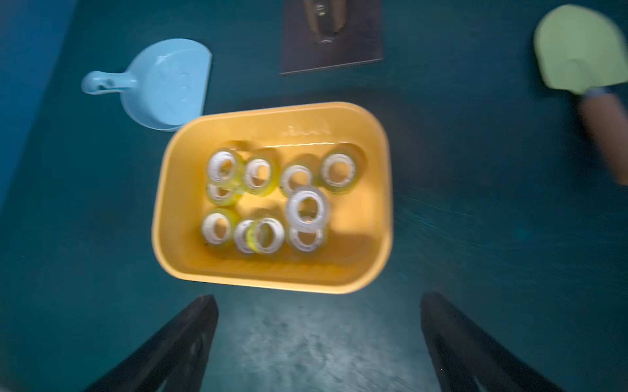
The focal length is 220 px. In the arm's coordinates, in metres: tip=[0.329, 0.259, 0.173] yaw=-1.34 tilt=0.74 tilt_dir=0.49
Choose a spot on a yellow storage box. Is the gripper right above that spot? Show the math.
Yellow storage box: pixel (163, 217)
Going straight down, the gripper lands at: (339, 283)
Error right in the image: about -0.194 m
Error up in the image: about 0.057 m
Image right, in the arm's axes = (cos(yaw), sin(yaw)) = (cos(-1.34), sin(-1.34)) = (0.229, -0.973)
Image up, in the arm's axes = (-sin(yaw), cos(yaw)) = (0.973, 0.229)
Move = error right * image right + error up * image up = -0.194 * (0.229, -0.973) + 0.057 * (0.973, 0.229) = (0.011, 0.202) m
Target = tip + move = (0.329, 0.259) + (0.011, 0.202) = (0.340, 0.461) m
Distance to move = sqrt(0.011^2 + 0.202^2) = 0.202 m
Lined up (within 0.02 m)? 0.202 >= 0.02, so no
